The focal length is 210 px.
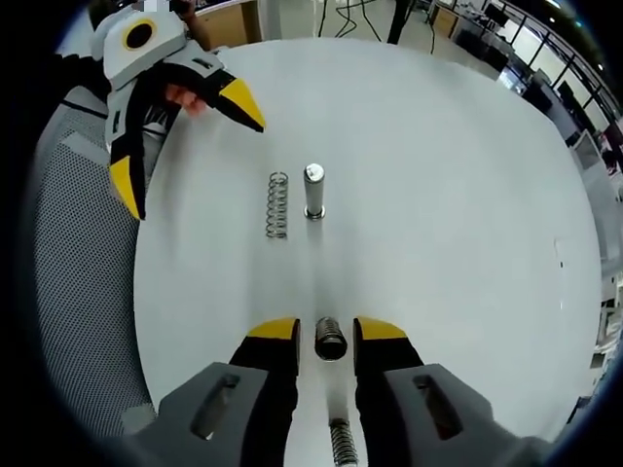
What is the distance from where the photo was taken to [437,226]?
0.16 metres

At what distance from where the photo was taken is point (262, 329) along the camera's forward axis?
93 millimetres

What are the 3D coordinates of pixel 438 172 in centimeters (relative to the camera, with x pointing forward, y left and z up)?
(18.0, -12.2, 5.9)

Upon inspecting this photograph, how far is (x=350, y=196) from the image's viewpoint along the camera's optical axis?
0.17 meters

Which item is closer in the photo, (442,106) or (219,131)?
(219,131)

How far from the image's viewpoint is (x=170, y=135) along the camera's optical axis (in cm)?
19.7

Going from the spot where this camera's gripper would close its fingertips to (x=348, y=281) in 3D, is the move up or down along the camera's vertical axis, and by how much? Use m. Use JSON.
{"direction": "up", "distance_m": 0.024}

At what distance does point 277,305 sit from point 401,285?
95 millimetres

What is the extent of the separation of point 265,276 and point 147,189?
18.0 cm

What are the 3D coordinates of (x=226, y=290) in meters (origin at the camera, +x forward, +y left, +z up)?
(0.144, 0.072, -0.047)

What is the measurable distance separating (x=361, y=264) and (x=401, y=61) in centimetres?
36.6

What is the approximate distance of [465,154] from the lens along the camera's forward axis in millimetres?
191

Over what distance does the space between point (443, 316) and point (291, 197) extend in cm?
16.3

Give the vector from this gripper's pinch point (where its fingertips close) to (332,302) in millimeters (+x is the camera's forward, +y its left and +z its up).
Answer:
(18, -6, 9)

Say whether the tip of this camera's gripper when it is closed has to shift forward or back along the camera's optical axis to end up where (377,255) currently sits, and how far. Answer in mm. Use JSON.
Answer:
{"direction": "forward", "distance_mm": 28}

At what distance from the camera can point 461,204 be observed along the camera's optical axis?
0.556 ft

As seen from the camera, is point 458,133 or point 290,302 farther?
point 458,133

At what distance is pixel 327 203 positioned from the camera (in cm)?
16.6

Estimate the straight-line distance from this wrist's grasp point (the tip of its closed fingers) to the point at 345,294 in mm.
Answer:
29

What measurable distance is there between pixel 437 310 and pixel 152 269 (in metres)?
0.26

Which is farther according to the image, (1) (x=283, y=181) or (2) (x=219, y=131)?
(2) (x=219, y=131)

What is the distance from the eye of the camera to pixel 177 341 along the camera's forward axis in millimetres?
128

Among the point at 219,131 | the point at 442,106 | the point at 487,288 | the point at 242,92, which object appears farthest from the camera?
the point at 442,106

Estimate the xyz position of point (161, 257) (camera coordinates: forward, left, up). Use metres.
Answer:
(0.150, 0.148, -0.026)

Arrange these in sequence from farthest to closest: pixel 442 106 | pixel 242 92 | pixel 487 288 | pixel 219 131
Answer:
pixel 442 106 > pixel 219 131 > pixel 487 288 > pixel 242 92

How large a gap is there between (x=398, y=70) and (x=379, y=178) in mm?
238

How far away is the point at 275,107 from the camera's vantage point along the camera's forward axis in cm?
20.4
